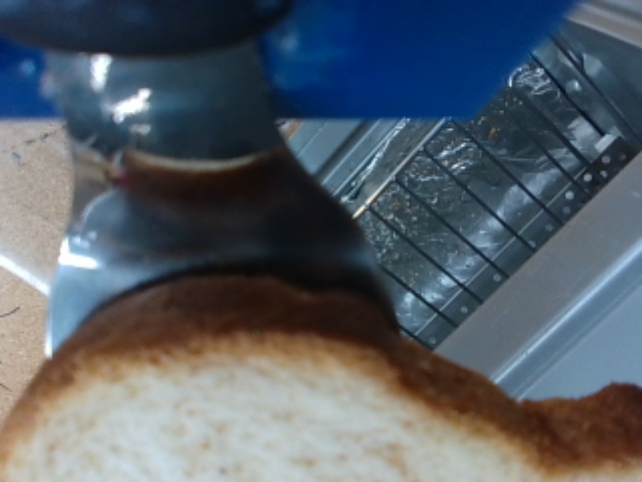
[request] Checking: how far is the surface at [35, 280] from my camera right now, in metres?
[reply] 0.413 m
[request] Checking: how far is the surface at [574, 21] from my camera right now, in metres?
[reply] 0.237 m
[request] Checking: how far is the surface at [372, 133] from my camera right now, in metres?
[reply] 0.316 m
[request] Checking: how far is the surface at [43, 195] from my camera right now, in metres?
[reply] 0.390 m
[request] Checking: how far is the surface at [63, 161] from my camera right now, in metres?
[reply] 0.383 m
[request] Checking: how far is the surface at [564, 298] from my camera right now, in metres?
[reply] 0.185 m
